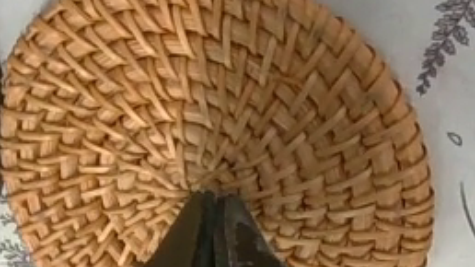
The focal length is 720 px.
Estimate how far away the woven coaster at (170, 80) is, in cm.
15.5
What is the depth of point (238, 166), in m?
0.146
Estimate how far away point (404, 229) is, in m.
0.140
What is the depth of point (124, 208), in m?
0.160
